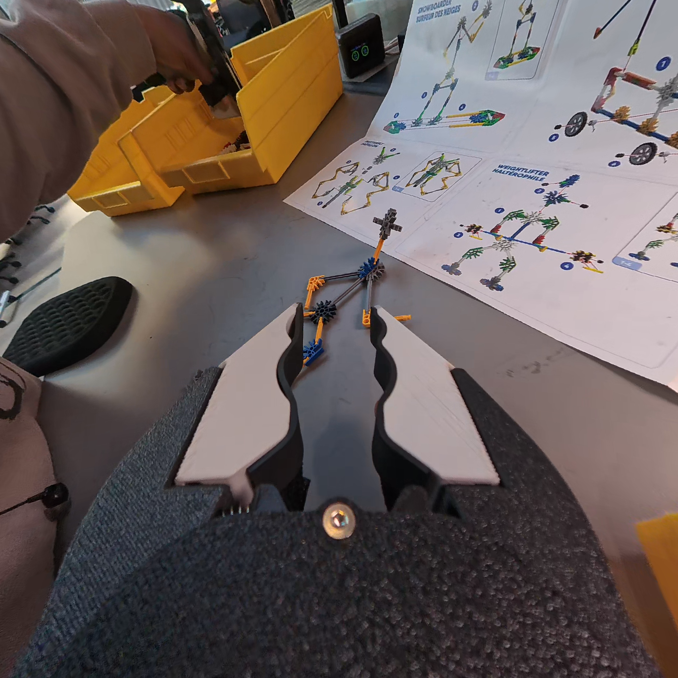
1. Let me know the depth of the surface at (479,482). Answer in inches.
2.5 in
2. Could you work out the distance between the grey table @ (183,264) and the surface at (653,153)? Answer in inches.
17.6 in
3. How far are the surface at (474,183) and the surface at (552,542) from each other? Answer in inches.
11.2 in
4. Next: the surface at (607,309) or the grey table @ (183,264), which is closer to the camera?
The surface at (607,309)
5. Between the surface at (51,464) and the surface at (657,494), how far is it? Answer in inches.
15.5 in
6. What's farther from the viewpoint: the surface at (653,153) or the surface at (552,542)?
The surface at (653,153)
